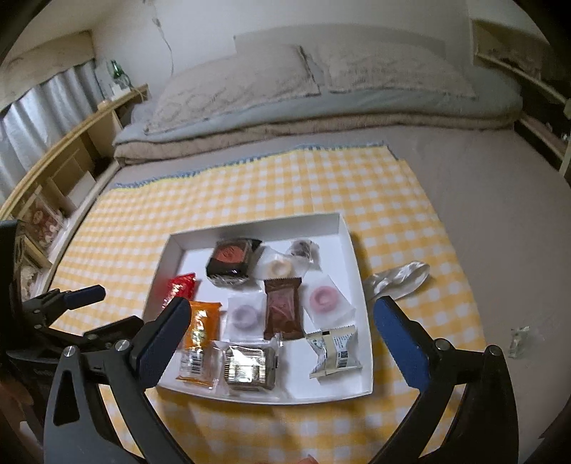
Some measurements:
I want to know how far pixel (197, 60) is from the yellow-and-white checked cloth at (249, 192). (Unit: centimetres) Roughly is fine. roughly 89 cm
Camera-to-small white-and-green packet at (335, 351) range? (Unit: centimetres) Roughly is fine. roughly 21 cm
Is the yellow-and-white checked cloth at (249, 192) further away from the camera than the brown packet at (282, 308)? yes
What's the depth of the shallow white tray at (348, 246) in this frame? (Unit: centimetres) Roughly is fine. roughly 30 cm
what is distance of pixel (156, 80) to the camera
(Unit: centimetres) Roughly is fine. roughly 81 cm
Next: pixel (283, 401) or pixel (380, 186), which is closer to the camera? pixel (283, 401)
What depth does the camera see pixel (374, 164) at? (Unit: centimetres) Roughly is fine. roughly 45 cm
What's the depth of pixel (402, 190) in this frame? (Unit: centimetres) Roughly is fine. roughly 39 cm
